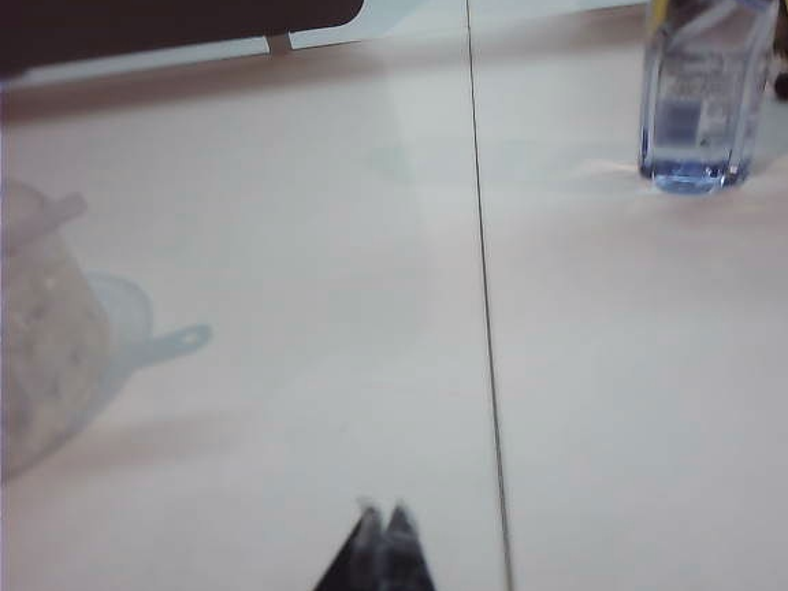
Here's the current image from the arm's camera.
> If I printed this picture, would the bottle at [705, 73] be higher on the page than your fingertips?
Yes.
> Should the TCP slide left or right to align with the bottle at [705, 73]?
It's right for the bottle at [705, 73].
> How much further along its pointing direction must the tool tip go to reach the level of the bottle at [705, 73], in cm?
I'd say 27.1 centimeters.
